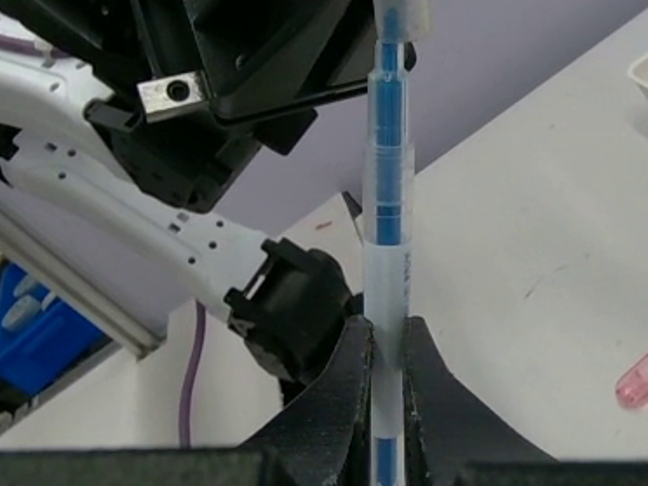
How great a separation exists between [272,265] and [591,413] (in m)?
0.24

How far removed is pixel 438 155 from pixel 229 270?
0.39 meters

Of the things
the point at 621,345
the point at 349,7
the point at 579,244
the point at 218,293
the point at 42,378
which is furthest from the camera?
the point at 42,378

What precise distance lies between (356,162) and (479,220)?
21.0cm

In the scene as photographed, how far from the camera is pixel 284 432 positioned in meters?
0.09

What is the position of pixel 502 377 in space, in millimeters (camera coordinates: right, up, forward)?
(134, -100, 502)

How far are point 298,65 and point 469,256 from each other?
1.586 ft

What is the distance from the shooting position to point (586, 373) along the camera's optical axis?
1.503ft

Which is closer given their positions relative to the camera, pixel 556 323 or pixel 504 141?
pixel 556 323

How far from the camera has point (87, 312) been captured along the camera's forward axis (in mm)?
807

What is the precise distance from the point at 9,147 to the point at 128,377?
1.335 feet

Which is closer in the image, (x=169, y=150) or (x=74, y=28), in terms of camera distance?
(x=74, y=28)

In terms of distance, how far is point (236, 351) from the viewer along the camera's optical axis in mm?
740

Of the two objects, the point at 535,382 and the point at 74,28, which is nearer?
the point at 74,28

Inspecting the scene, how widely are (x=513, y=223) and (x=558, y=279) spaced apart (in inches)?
3.65

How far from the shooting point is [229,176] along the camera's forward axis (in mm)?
337

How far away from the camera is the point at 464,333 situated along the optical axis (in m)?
0.56

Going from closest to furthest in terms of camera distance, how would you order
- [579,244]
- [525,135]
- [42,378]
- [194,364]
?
[579,244], [525,135], [194,364], [42,378]

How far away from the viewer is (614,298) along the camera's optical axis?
48.5cm

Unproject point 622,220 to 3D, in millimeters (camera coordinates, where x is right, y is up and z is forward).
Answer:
(241, 18, 530)

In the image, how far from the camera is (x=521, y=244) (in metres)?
0.58

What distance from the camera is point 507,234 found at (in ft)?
1.99

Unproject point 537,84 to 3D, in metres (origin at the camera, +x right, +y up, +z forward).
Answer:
(0.251, 0.187, 0.784)
